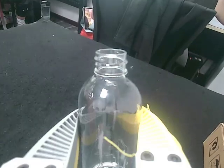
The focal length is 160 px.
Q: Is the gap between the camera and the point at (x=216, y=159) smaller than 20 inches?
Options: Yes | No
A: Yes
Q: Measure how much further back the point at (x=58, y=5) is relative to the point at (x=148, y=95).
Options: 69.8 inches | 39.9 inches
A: 69.8 inches
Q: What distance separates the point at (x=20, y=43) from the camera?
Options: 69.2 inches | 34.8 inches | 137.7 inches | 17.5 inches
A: 17.5 inches
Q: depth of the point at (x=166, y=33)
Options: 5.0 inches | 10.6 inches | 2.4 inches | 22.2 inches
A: 22.2 inches
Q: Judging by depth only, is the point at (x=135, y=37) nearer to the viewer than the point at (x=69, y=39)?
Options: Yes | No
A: No
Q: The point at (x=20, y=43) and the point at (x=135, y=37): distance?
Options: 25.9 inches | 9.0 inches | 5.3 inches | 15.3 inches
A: 15.3 inches
